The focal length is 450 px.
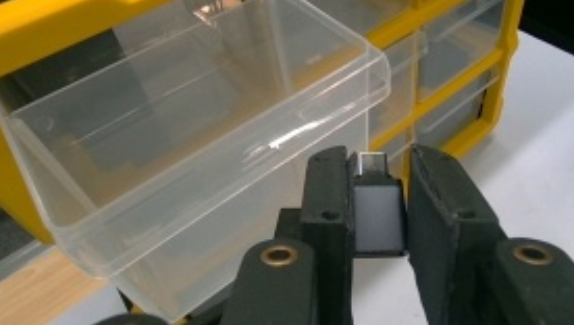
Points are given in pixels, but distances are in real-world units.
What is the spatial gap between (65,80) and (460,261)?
16.8cm

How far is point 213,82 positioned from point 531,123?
0.428 meters

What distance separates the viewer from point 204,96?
0.213 metres

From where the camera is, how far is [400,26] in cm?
30.2

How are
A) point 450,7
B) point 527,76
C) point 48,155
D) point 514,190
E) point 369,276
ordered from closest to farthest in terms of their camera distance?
1. point 48,155
2. point 450,7
3. point 369,276
4. point 514,190
5. point 527,76

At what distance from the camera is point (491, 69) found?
415 millimetres

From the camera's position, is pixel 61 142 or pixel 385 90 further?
pixel 61 142

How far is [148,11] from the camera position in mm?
188

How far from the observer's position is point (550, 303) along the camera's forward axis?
57 millimetres

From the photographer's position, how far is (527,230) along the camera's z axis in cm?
41.5

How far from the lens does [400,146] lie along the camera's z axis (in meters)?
0.383

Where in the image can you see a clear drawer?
(204, 130)

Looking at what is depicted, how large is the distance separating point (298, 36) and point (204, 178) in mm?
93

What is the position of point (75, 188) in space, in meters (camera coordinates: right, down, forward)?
(-0.082, 0.010, 0.184)

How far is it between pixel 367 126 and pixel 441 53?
0.201 m

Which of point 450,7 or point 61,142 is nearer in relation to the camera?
point 61,142

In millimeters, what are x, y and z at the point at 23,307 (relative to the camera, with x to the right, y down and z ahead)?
(-261, 144, 474)

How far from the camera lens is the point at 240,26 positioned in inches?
7.87
